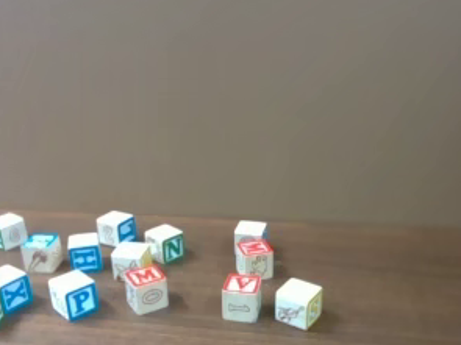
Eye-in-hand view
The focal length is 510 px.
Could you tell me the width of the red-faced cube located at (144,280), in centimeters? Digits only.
3.4
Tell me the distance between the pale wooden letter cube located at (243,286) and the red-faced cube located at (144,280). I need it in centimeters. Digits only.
8.7
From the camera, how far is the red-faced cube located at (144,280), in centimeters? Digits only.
44.6
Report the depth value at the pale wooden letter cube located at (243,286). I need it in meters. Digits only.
0.437
